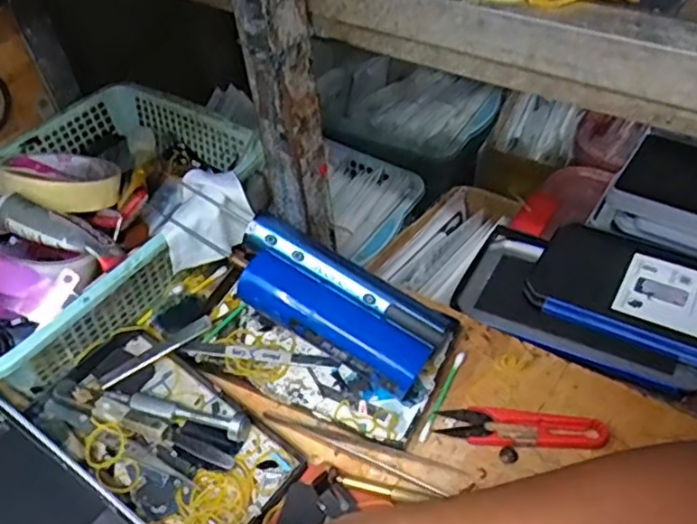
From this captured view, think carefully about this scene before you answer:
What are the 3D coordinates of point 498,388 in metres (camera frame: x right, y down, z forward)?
(0.099, 0.084, 0.420)

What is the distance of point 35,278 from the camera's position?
42.1cm

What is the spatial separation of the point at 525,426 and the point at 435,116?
0.411 m

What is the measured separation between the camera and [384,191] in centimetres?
69.7

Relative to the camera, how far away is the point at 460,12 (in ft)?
1.002

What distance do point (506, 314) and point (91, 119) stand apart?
390 millimetres

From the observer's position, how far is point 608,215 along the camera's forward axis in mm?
499

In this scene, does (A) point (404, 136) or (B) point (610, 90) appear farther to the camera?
(A) point (404, 136)

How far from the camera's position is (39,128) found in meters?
0.530

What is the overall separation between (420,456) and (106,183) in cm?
31.7

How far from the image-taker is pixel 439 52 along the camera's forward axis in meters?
0.329

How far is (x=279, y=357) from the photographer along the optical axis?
0.447 metres

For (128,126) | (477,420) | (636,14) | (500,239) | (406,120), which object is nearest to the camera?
(636,14)

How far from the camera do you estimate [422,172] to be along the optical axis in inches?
29.09

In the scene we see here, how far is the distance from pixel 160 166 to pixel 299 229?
18.5 centimetres

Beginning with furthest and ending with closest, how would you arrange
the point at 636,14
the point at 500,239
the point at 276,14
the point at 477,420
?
the point at 500,239 > the point at 477,420 > the point at 276,14 > the point at 636,14

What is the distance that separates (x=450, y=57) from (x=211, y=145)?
0.267m

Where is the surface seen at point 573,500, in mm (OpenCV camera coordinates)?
(104, 110, 294)

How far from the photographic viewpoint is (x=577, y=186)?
56.9 centimetres

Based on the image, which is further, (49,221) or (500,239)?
(500,239)

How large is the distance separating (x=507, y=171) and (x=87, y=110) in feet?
1.414

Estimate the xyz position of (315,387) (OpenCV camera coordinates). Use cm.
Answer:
(-2.2, 8.5, 43.1)

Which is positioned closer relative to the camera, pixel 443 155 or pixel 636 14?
pixel 636 14
